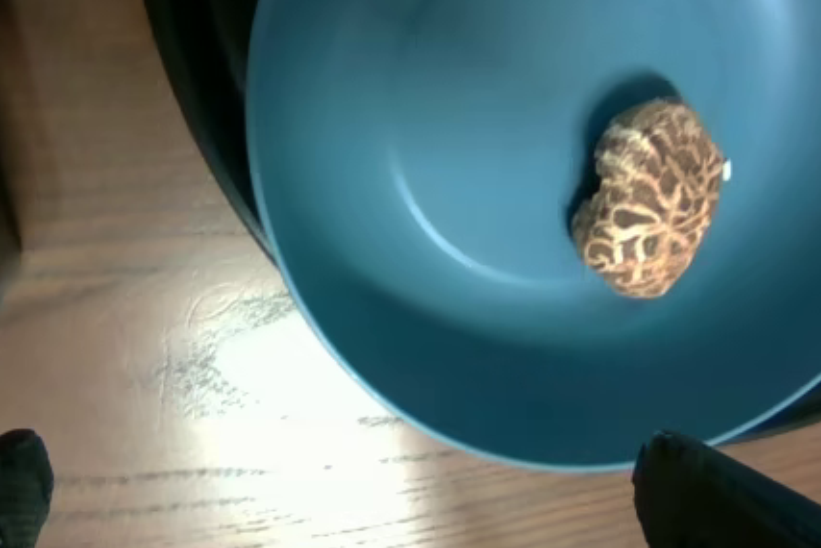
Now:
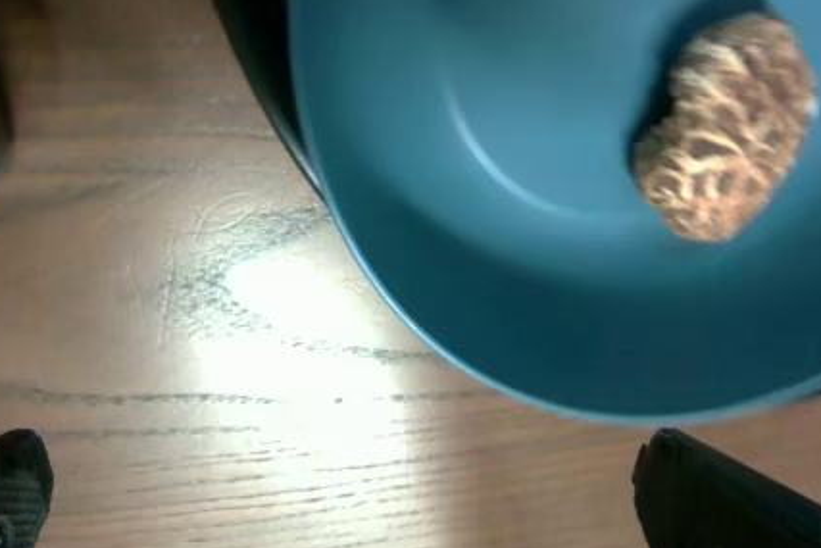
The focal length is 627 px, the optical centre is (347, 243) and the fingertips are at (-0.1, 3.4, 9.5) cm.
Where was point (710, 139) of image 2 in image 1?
[632, 210]
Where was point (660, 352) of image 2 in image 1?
[611, 404]
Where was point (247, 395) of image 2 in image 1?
[241, 467]
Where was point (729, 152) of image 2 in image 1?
[650, 220]
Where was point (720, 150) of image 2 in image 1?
[642, 219]
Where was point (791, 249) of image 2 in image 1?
[722, 299]
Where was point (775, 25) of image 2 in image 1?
[676, 109]
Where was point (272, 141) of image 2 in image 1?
[247, 235]
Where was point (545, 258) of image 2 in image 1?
[503, 324]
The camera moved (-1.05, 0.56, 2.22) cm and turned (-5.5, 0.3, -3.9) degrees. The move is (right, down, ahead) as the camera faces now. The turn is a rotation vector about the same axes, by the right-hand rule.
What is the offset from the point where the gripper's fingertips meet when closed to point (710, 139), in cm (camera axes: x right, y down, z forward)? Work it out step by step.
In image 1: (632, 210)
Lens distortion: small
Without the rotation = (632, 210) rotated by (5.5, -0.3, 3.9) degrees = (634, 169)
Parallax in x = 634 - 710 = -76 px
Pixels from centre = 634 - 347 = 287 px
Depth = (focal length * move right - pixels from centre * move ahead) / parallax = (627 * (-1.05) - 287 * 2.22) / (-76) = (-658.35 - 637.14) / (-76) = -1295.49 / (-76) = 17.0 cm
Right of the camera = (x - centre x) * depth / focal length = (710 - 347) * 17.0 / 627 = 9.8 cm
Down from the camera = (y - centre y) * depth / focal length = (139 - 243) * 17.0 / 627 = -2.8 cm
Offset = (right, down, depth) - fingertips = (9.8, -2.8, 17.0) - (-0.1, 3.4, 9.5) = (9.9, -6.2, 7.5) cm
Between the fingers? no
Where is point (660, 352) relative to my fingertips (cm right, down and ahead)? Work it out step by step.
In image 1: (611, 404)
Lens distortion: small
Without the rotation = (611, 404) rotated by (5.5, -0.3, 3.9) degrees = (592, 358)
Parallax in x = 592 - 660 = -68 px
Pixels from centre = 592 - 347 = 245 px
Depth = (focal length * move right - pixels from centre * move ahead) / parallax = (627 * (-1.05) - 245 * 2.22) / (-68) = (-658.35 - 543.9) / (-68) = -1202.25 / (-68) = 17.7 cm
Right of the camera = (x - centre x) * depth / focal length = (660 - 347) * 17.7 / 627 = 8.8 cm
Down from the camera = (y - centre y) * depth / focal length = (352 - 243) * 17.7 / 627 = 3.1 cm
Offset = (right, down, depth) - fingertips = (8.8, 3.1, 17.7) - (-0.1, 3.4, 9.5) = (8.9, -0.3, 8.2) cm
Between the fingers? no
